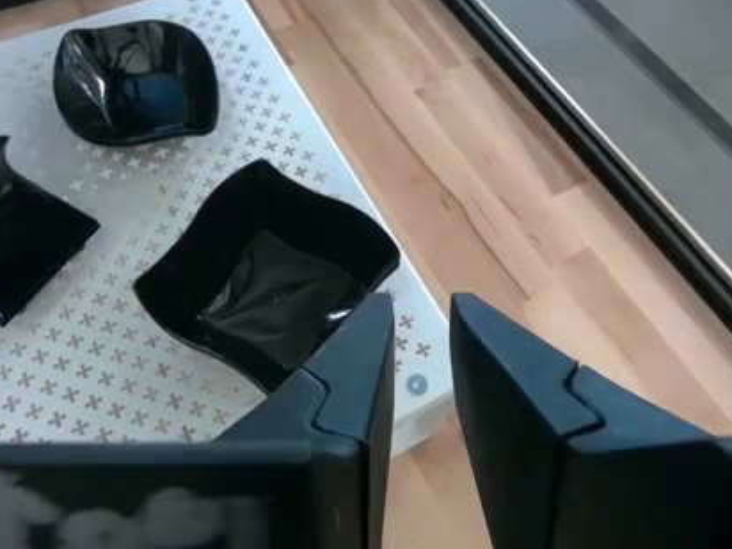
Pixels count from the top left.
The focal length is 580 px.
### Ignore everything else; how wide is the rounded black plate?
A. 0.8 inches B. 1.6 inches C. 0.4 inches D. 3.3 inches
D.

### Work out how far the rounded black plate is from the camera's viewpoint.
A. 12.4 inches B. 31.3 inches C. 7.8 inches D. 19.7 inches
A.

